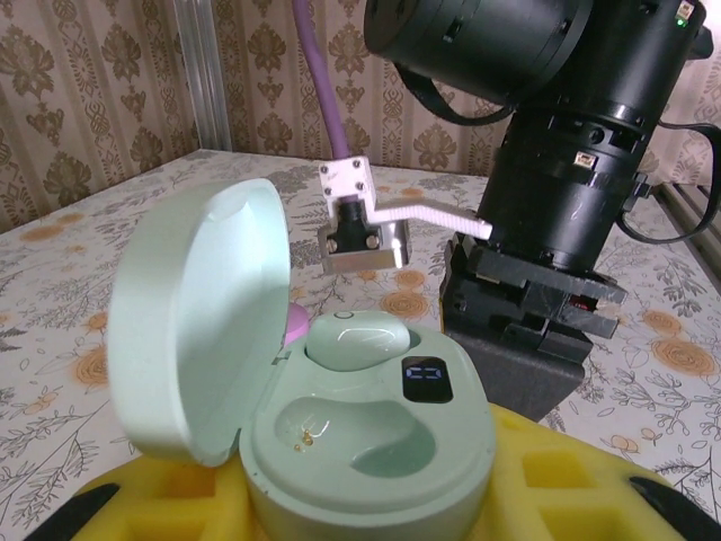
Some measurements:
### For the log: distance between the charging case seen at (372, 453) and the white earbud seen at (346, 340)?
roughly 1.0 inches

### what depth is the charging case at
2.8 inches from the camera.

### Check the length of the white earbud.
That's around 0.9 inches.

